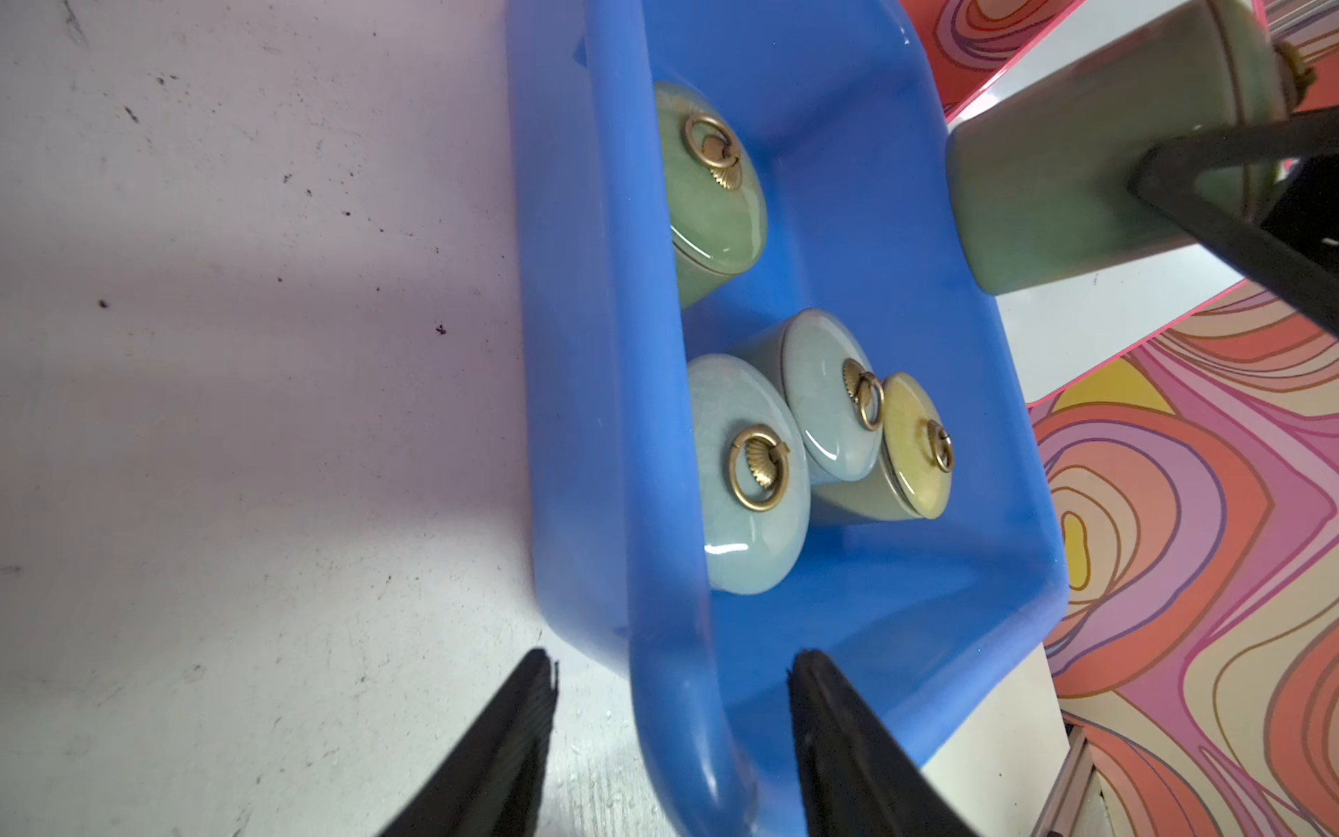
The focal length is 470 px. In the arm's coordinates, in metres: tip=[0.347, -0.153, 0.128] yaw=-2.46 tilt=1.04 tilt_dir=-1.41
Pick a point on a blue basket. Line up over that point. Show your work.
Blue basket: at (927, 602)
Spot straight below the gripper: (672, 676)
Offset right in the picture ≈ 0.190 m
Offset up in the picture ≈ 0.014 m
Picture right, in the arm's axes = (cos(yaw), sin(yaw)) = (cos(-2.46), sin(-2.46)) = (-0.777, -0.630)
Picture up, in the arm's axes = (-sin(yaw), cos(yaw)) = (0.630, -0.777)
Move = offset right × picture right + offset up × picture up = 0.190 × (-0.777, -0.630) + 0.014 × (0.630, -0.777) = (-0.139, -0.131) m
New position = tip + move = (0.347, -0.153) + (-0.139, -0.131) = (0.208, -0.284) m
Length of the move = √((-0.139)² + (-0.131)²) = 0.191 m
Lined up before the move (within 0.02 m)? 0.191 ≥ 0.02, so no
